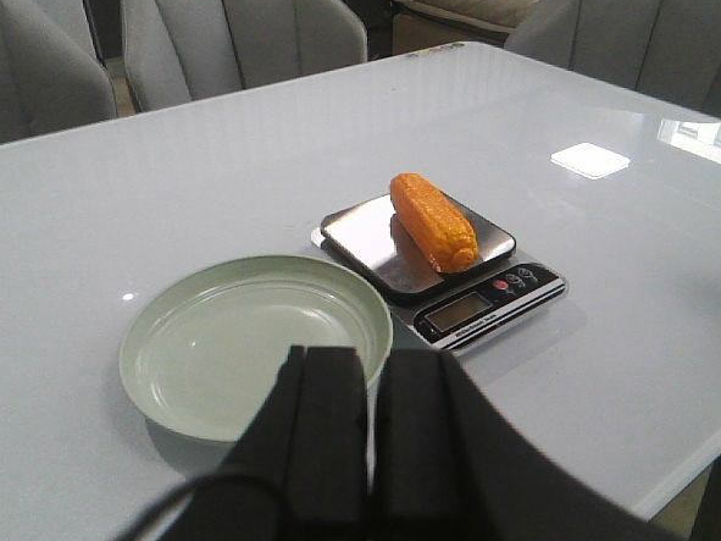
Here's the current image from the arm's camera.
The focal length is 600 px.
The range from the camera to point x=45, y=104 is 100.1 centimeters.
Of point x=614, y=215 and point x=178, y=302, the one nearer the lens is point x=178, y=302.
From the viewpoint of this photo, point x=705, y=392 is 43.6 centimeters away.
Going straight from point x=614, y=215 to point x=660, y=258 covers 8.0 centimeters.
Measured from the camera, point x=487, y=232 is 53.9 centimeters away.
